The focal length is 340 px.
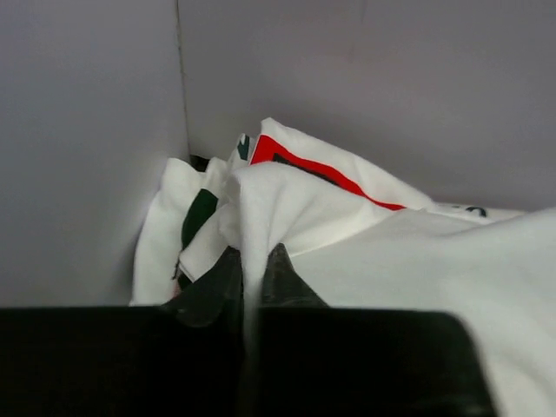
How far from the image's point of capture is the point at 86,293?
20.2 cm

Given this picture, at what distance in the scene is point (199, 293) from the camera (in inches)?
3.50

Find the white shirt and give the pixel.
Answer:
(287,208)

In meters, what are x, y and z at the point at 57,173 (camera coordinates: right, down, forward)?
(-0.090, -0.016, 0.143)

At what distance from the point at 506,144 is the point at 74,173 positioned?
238 millimetres

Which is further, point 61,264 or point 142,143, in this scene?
point 142,143

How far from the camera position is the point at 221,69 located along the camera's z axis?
0.726 feet

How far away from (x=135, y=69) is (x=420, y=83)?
6.06 inches

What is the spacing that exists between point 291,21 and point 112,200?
0.463 ft

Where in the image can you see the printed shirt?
[300,162]

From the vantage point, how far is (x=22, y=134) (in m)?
0.118

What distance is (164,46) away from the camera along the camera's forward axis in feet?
0.654

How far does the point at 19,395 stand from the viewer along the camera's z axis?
0.030 metres

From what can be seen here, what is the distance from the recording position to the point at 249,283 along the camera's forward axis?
4.35 inches

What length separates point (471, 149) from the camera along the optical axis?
0.216m

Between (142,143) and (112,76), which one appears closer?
(112,76)

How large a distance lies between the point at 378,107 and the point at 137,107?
0.143 m

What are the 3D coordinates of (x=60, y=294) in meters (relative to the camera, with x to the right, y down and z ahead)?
(-0.109, 0.042, 0.174)

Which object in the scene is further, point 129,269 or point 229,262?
point 129,269
